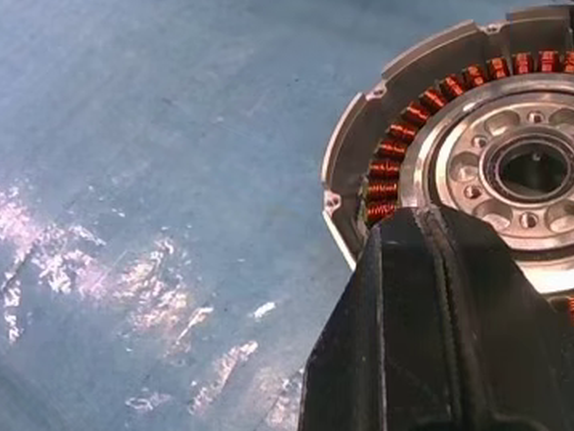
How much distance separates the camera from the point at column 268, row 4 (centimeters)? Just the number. 25.6
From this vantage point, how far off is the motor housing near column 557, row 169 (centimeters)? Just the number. 14.5
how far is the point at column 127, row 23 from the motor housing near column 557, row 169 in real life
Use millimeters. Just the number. 204
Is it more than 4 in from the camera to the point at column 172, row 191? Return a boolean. True
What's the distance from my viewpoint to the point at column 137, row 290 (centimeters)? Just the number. 19.6
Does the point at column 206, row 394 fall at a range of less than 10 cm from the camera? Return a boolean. False
